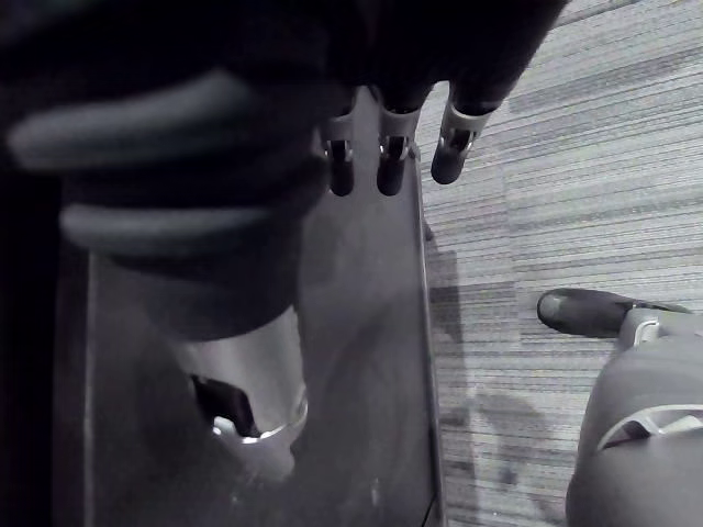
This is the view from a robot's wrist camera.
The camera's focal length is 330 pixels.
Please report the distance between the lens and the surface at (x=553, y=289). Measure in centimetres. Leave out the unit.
55.5

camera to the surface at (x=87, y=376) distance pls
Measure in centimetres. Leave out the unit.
7.6

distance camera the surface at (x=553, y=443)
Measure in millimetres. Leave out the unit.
528

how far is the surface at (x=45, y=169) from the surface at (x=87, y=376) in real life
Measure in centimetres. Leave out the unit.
5.2

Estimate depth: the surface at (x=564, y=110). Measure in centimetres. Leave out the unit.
57.7

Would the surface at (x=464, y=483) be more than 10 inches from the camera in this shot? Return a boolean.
true

